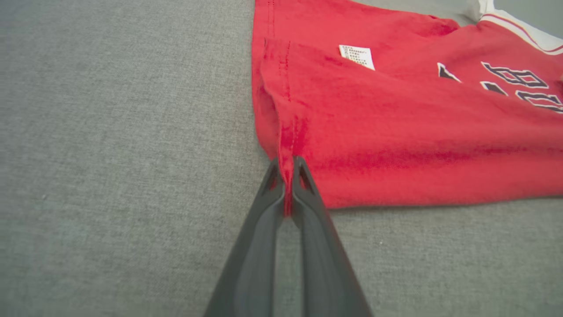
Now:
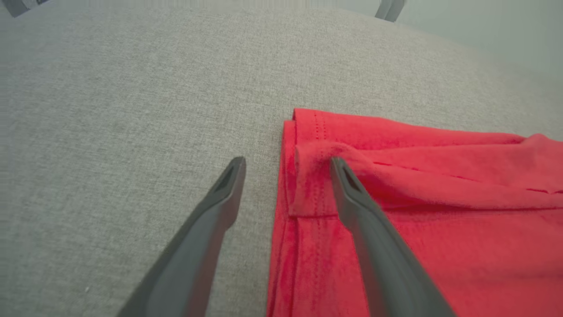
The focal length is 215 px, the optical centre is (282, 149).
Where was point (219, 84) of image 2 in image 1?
[180, 29]
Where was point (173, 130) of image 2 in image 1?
[133, 67]
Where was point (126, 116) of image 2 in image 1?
[89, 58]
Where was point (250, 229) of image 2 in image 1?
[203, 146]
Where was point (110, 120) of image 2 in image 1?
[74, 62]
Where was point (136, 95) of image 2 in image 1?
[100, 41]
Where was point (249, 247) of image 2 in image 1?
[200, 161]
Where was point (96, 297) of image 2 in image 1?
[53, 204]
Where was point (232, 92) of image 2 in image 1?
[193, 35]
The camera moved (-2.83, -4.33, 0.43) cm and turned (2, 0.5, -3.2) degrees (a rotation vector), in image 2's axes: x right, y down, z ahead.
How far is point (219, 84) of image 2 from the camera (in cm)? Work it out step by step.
Match in image 1: (180, 29)
Lens distortion: small
With the camera's turn undone = (180, 29) rotated by (-2, -0.5, 3.2) degrees = (186, 33)
Disparity in y = 33 - 84 = -51 px
Pixels from centre = 33 - 149 = -116 px
Depth = (focal length · move down - pixels from centre · move ahead) / disparity = (215 · (-4.33) - (-116) · 0.43) / (-51) = (-930.95 - (-49.88)) / (-51) = -881.07 / (-51) = 17.3 cm
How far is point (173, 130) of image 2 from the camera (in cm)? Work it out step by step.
Match in image 1: (133, 67)
Lens distortion: small
With the camera's turn undone = (133, 67) rotated by (-2, -0.5, 3.2) degrees = (137, 67)
Disparity in y = 67 - 130 = -63 px
Pixels from centre = 67 - 149 = -82 px
Depth = (focal length · move down - pixels from centre · move ahead) / disparity = (215 · (-4.33) - (-82) · 0.43) / (-63) = (-930.95 - (-35.26)) / (-63) = -895.69 / (-63) = 14.2 cm
